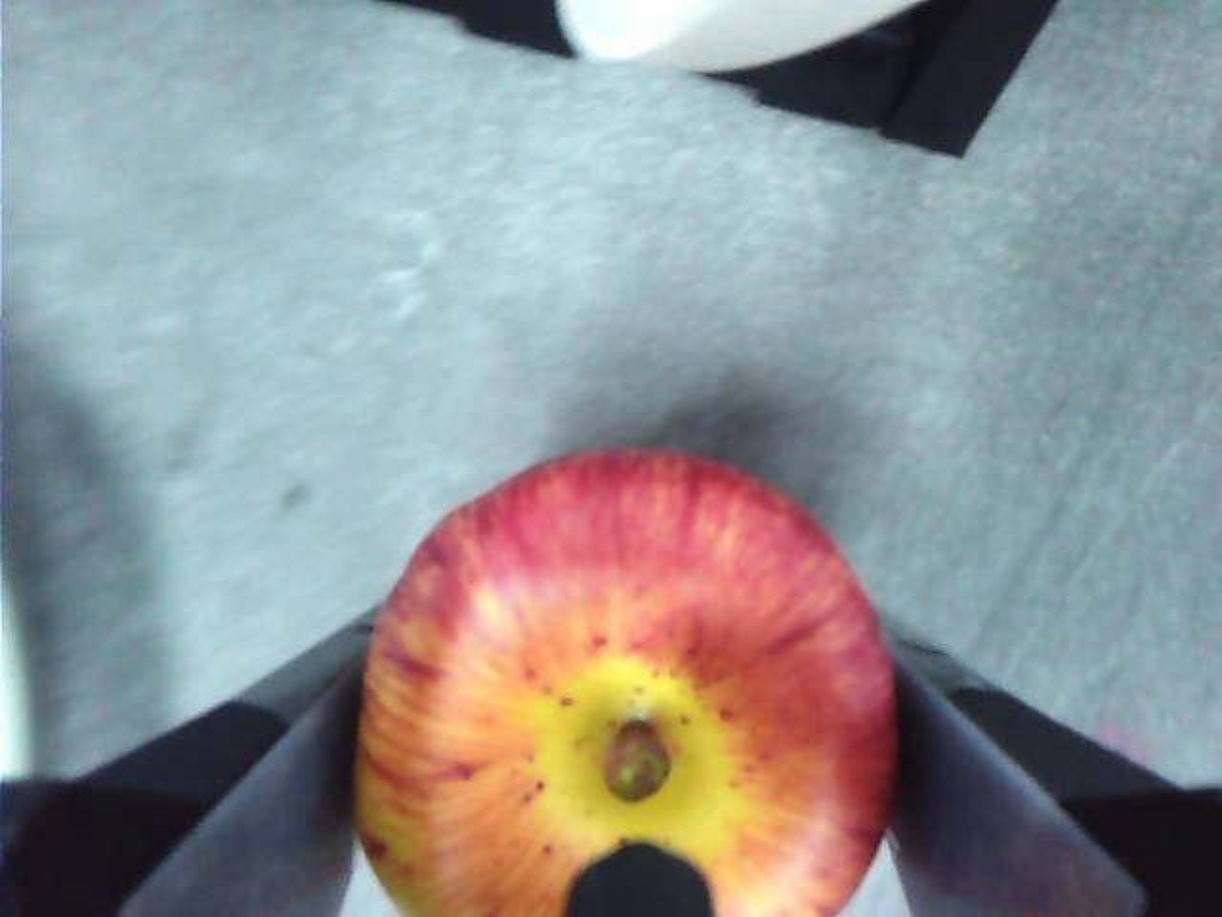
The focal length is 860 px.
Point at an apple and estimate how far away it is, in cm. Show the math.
Location: (631, 648)
Endpoints: (365, 682), (892, 682)
Size in the image = 892 - 365 = 527 px
True size ≈ 6.1 cm
Depth = focal length · true size / size in the image = 860 · 6.1 / 527 = 10.0 cm
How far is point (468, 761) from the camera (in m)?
0.09
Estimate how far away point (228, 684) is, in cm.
16.8
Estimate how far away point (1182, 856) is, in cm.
6.5
